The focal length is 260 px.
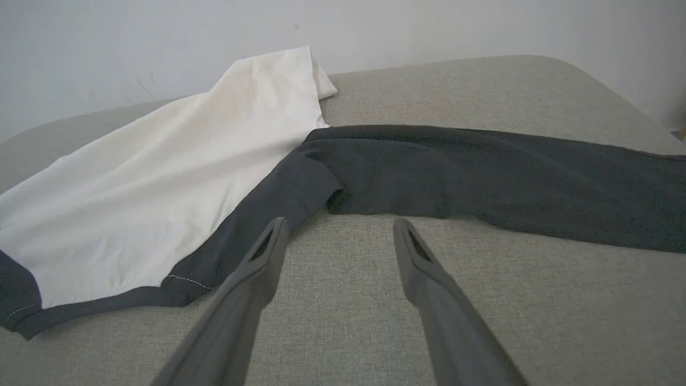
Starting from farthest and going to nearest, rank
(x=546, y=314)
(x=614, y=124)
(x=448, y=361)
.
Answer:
(x=614, y=124), (x=546, y=314), (x=448, y=361)

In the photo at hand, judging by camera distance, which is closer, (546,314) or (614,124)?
(546,314)

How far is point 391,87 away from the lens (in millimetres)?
349

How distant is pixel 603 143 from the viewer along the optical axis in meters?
0.239

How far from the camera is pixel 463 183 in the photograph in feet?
0.689

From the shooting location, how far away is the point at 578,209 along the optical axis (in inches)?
7.44

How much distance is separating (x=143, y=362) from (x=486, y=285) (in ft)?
0.766

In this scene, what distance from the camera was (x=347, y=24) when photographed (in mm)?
500

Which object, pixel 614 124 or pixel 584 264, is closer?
pixel 584 264

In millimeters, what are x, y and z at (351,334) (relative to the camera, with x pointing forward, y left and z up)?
(164, -7, -89)

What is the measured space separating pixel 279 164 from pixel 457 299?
7.79 inches

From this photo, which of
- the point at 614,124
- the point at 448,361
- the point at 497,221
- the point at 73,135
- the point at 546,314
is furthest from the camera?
the point at 73,135

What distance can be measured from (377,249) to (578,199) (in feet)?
0.519

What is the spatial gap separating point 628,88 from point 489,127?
1.949 feet

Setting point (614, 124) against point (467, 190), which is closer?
point (467, 190)

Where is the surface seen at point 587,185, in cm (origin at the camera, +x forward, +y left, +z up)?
(19.8, -19.1, 0.5)

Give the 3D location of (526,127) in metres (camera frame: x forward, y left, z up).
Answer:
(0.262, -0.187, 0.065)

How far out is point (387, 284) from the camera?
177 mm

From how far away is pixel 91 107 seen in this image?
2.138 ft

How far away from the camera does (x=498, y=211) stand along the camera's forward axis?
0.193 m

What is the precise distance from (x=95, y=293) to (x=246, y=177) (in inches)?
5.85

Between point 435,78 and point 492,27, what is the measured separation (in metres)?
0.260

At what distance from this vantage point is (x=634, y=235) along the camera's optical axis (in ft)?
0.574
